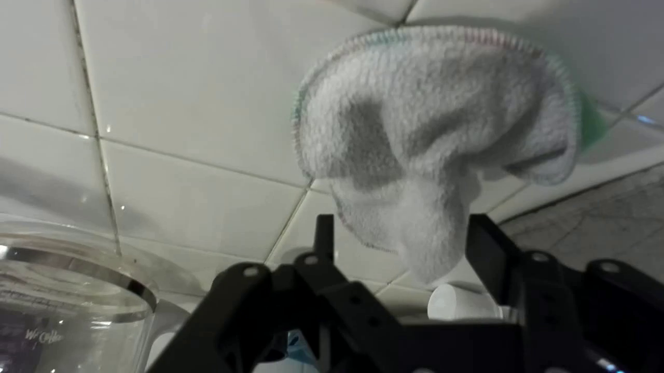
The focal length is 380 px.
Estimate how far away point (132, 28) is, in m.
0.142
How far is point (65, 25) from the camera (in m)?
0.142
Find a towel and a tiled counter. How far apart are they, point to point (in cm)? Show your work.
Towel: pixel (436, 104), depth ≈ 13.9 cm
Tiled counter: pixel (197, 202), depth ≈ 23.8 cm
Difference across the image ≈ 12.9 cm
Depth difference = 23.8 - 13.9 = 9.9 cm
Total distance = sqrt(difference across the image^2 + depth difference^2) = sqrt(12.9^2 + 9.9^2) = 16.3 cm
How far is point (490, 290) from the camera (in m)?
0.143
